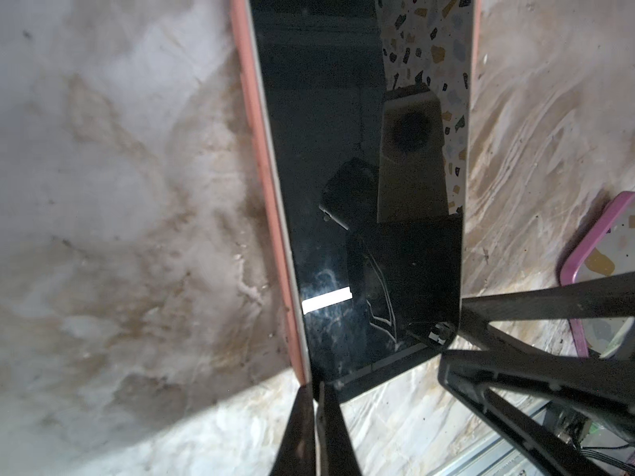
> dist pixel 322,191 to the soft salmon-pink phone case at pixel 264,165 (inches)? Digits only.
0.8
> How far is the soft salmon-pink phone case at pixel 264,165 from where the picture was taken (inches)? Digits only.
3.1
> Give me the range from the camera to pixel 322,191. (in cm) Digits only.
8.5
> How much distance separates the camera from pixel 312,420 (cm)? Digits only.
7.3
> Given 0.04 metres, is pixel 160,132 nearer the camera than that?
no
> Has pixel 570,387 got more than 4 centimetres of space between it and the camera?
yes
